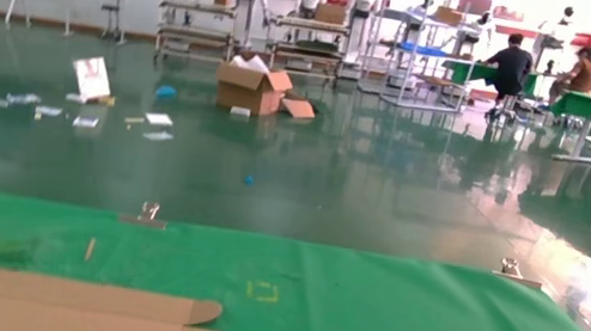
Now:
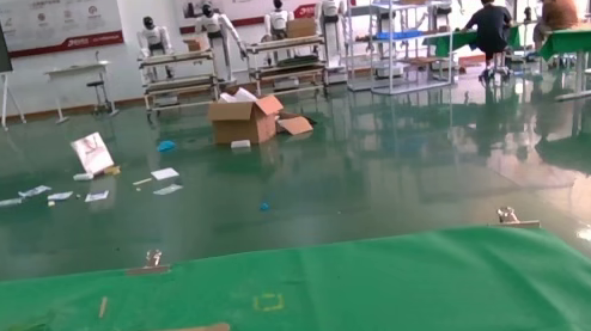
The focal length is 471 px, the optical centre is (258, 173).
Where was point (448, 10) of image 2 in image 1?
[475, 39]
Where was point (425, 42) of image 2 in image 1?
[445, 64]
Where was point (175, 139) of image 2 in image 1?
[175, 87]
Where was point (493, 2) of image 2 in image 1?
[519, 45]
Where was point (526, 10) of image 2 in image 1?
[550, 62]
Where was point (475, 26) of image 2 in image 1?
[496, 64]
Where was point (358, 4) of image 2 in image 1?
[391, 7]
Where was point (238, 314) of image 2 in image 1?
[230, 296]
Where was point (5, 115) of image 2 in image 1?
[10, 12]
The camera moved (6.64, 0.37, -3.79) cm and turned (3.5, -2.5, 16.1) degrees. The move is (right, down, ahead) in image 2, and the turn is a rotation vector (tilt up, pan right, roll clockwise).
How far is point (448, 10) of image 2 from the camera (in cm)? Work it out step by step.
In image 1: (475, 39)
Lens distortion: small
Without the rotation = (475, 39) rotated by (-3.5, 2.5, -16.1) degrees = (454, 10)
Parallax in x = 454 − 448 = 6 px, too small to triangulate
Depth ≈ 511.5 cm
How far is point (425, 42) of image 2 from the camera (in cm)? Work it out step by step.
In image 1: (445, 64)
Lens distortion: small
Without the rotation = (445, 64) rotated by (-3.5, 2.5, -16.1) degrees = (432, 42)
Parallax in x = 432 − 425 = 7 px, too small to triangulate
Depth ≈ 554.2 cm
